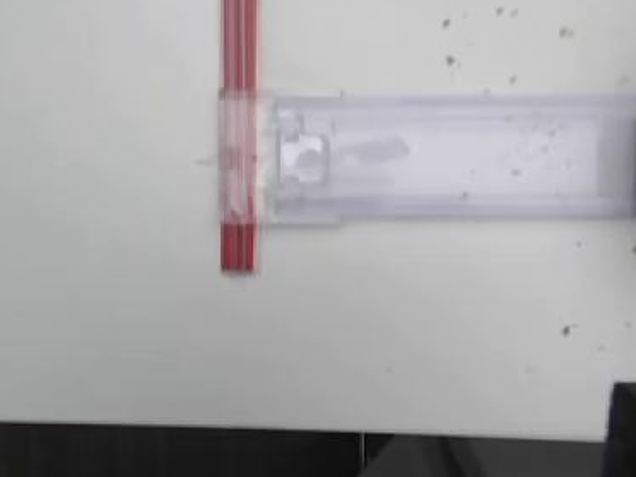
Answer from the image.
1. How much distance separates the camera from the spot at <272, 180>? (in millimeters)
Roughly 251 millimeters.
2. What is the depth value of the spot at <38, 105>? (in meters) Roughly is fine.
Roughly 0.25 meters from the viewpoint.
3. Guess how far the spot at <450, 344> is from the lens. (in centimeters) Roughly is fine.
Looks like 25 centimeters.
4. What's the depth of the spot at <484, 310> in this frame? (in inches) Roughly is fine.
Estimated at 10 inches.
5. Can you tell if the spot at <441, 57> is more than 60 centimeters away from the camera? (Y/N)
N
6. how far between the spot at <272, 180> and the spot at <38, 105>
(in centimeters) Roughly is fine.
Around 7 centimeters, point to point.
